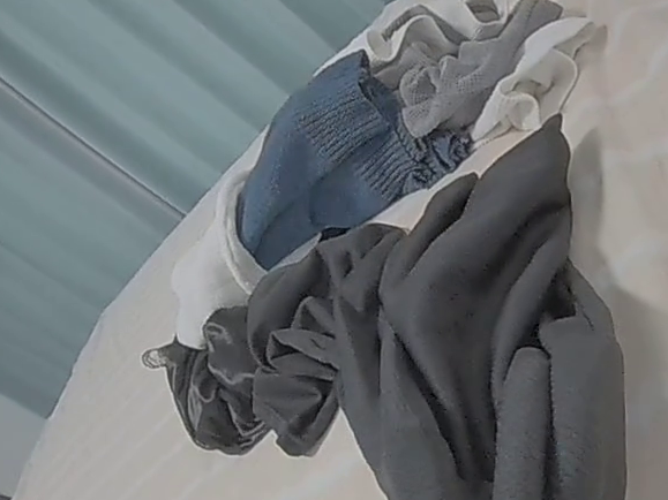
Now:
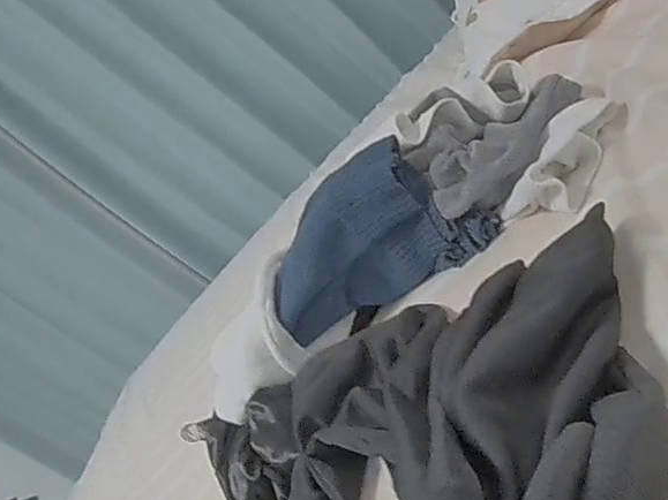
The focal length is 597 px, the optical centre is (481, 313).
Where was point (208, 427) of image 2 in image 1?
[168, 353]
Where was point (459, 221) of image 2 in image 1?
[428, 140]
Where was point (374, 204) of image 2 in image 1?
[340, 120]
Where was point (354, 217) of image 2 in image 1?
[319, 133]
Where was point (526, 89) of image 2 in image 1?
[505, 9]
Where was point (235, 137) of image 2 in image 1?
[215, 69]
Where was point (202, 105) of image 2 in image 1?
[181, 36]
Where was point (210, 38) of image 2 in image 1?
out of view
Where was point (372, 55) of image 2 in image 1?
out of view
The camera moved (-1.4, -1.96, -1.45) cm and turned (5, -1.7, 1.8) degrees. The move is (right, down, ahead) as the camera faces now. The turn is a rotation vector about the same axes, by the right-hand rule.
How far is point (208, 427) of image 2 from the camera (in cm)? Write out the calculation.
Match in image 1: (168, 353)
Lens distortion: too large to triangulate
Depth ≈ 59.3 cm
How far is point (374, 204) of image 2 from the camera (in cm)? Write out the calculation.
Match in image 1: (340, 120)
Lens distortion: too large to triangulate
Depth ≈ 49.1 cm
